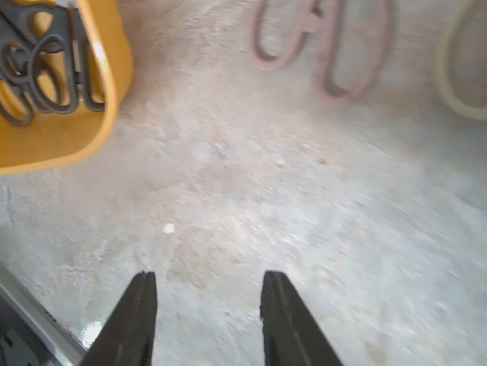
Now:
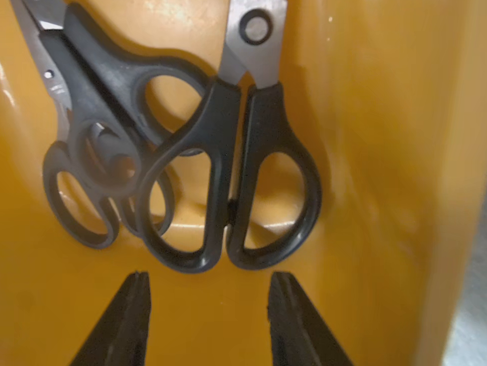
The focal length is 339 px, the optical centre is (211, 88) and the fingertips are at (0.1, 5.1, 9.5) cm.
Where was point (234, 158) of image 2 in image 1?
[73, 47]
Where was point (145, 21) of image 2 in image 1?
out of view
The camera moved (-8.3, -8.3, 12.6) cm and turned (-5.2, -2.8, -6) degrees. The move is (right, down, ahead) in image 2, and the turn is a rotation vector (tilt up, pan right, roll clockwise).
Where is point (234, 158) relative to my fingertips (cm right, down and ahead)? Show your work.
Match in image 1: (73, 47)
Lens distortion: small
With the camera's turn undone = (73, 47) rotated by (5.2, 2.8, 6) degrees = (96, 3)
Disparity in y = 3 - 158 = -155 px
Pixels from centre = 3 - 88 = -85 px
Depth = (focal length * move down - pixels from centre * move ahead) / disparity = (339 * (-8.3) - (-85) * 12.6) / (-155) = (-2813.7 - (-1071)) / (-155) = -1742.7 / (-155) = 11.2 cm
Right of the camera ≈ 0.8 cm
Down from the camera ≈ 2.1 cm
From the fingertips = (right, down, depth) - fingertips = (0.8, 2.1, 11.2) - (0.1, 5.1, 9.5) = (0.7, -3.0, 1.7) cm
Between the fingers? no
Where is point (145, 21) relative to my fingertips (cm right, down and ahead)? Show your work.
Match in image 1: out of view, so can't triangulate
Depth by eye ≈ 11.3 cm
Right of the camera = (x - centre x) * depth / focal length = (145 - 211) * 11.3 / 339 = -2.2 cm
Down from the camera = (y - centre y) * depth / focal length = (21 - 88) * 11.3 / 339 = -2.2 cm
From the fingertips = (right, down, depth) - fingertips = (-2.2, -2.2, 11.3) - (0.1, 5.1, 9.5) = (-2.3, -7.3, 1.8) cm
Between the fingers? no
